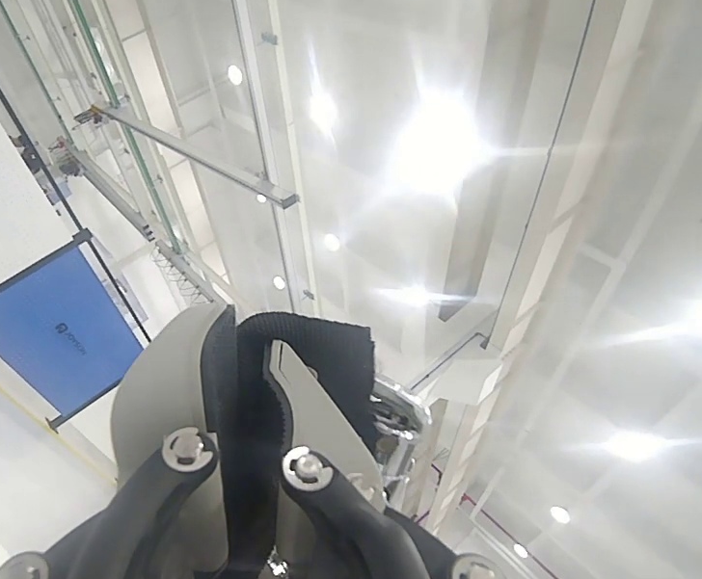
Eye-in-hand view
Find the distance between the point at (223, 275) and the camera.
756.9 cm
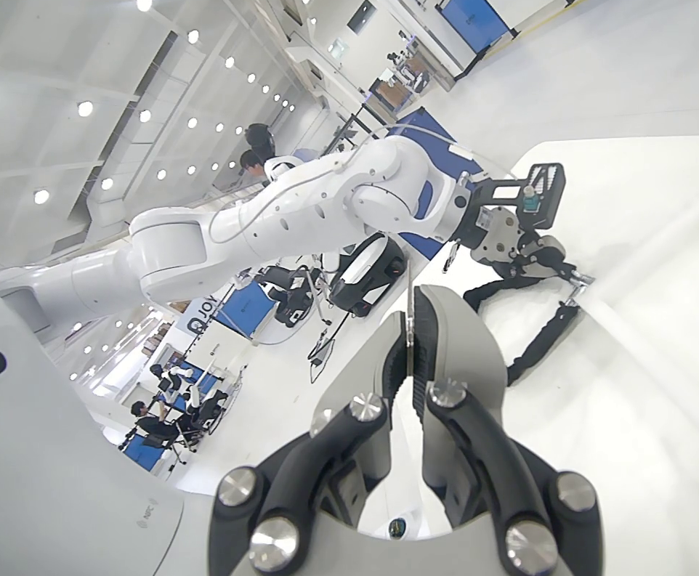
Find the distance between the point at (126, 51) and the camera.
410.4 cm
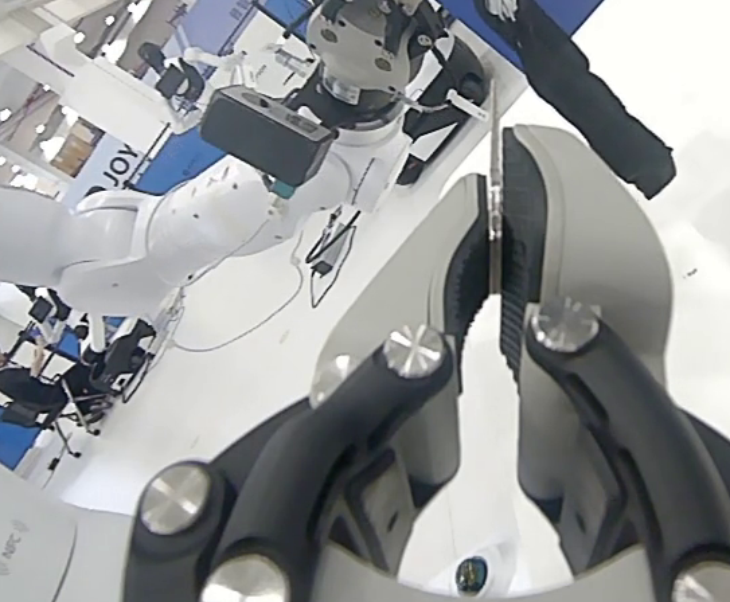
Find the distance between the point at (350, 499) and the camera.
8.4 cm
